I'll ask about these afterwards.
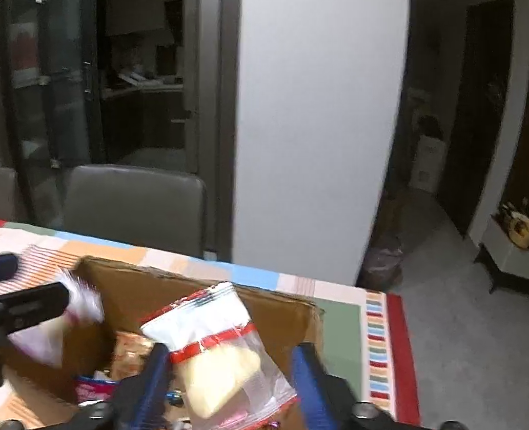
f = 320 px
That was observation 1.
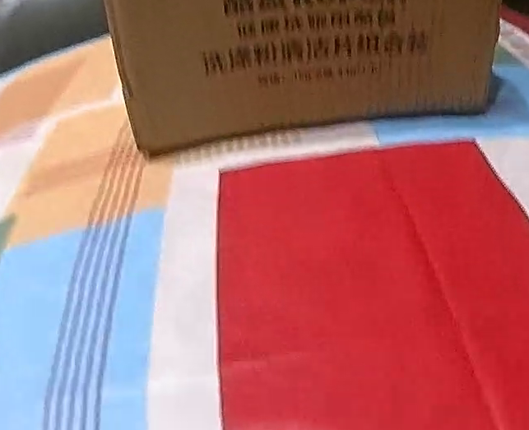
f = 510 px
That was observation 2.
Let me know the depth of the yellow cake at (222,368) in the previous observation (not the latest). 0.12 m.
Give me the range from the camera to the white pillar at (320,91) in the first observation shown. 1.09 m.
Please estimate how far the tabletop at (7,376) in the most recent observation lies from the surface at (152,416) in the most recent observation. 0.09 m.
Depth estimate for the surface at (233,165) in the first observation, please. 1.29 m.
